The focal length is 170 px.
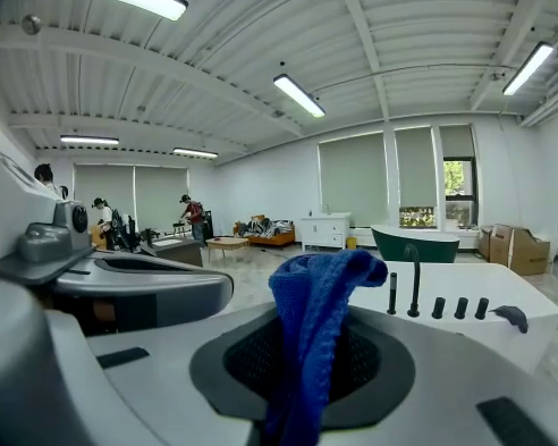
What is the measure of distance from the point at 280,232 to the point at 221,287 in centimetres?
395.2

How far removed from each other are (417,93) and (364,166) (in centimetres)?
179.5

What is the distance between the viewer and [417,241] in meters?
1.71

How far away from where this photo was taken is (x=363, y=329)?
62mm

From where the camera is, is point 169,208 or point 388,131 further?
point 169,208

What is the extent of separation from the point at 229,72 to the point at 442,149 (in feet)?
13.10

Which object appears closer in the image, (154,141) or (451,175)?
(451,175)

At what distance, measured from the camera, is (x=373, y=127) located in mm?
3050

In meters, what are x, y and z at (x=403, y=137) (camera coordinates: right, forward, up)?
(2.531, 2.781, 1.794)

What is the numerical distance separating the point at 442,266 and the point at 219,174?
235.23 inches

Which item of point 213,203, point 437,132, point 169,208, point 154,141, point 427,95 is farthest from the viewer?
point 213,203

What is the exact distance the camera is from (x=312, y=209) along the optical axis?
13.417 ft

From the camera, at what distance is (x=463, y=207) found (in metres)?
2.36

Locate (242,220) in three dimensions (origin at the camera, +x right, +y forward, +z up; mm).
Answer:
(-1136, 5325, 66)

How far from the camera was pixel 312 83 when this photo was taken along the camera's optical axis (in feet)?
6.95

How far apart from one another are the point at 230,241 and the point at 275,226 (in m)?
1.21

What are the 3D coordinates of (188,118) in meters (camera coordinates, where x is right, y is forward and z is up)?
(-1.836, 2.969, 2.018)

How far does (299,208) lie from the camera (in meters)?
4.26

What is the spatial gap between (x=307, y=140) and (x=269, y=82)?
1.98 m

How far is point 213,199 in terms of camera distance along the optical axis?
573.4 centimetres

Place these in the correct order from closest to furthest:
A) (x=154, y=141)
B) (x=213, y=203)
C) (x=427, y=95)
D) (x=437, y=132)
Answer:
(x=427, y=95) → (x=437, y=132) → (x=154, y=141) → (x=213, y=203)

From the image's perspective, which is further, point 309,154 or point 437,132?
point 309,154

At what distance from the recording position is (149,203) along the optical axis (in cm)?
438.4
